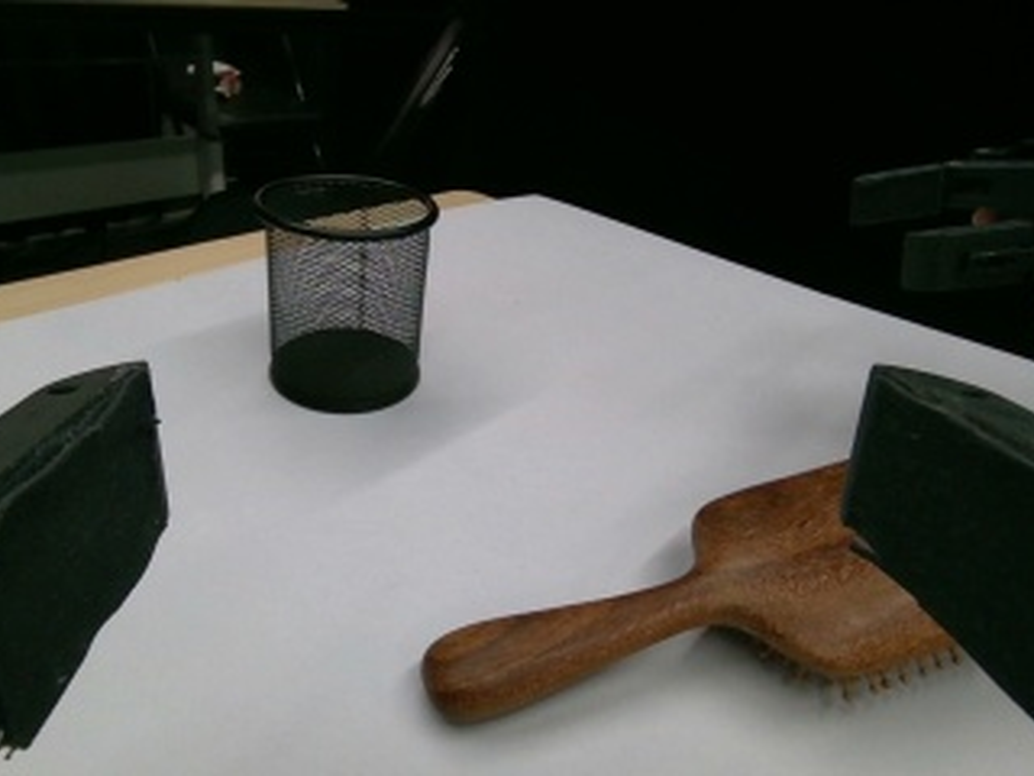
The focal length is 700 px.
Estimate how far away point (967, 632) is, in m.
0.075
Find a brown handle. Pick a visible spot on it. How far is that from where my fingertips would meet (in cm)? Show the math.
Where the fingertips would meet: at (521, 401), depth ≈ 11.2 cm
Brown handle: at (499, 664), depth ≈ 22.0 cm
Forward = object depth − fingertip depth = 22.0 − 11.2 = 10.8 cm
Right of the fingertips ≈ 0.3 cm
Down from the fingertips ≈ 8.4 cm
Distance = √(forward² + right² + down²) = √(10.8² + 0.3² + 8.4²) = 13.7 cm
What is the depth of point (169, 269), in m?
0.532
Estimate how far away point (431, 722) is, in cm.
22.3
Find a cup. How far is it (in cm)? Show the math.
Position in the image: (369, 350)
Edge pixels: (347, 176), (347, 412)
Size in the image = 412 − 176 = 236 px
Real size ≈ 12.5 cm
Distance from the camera = focal length × real size / size in the image = 700 × 12.5 / 236 = 37.1 cm
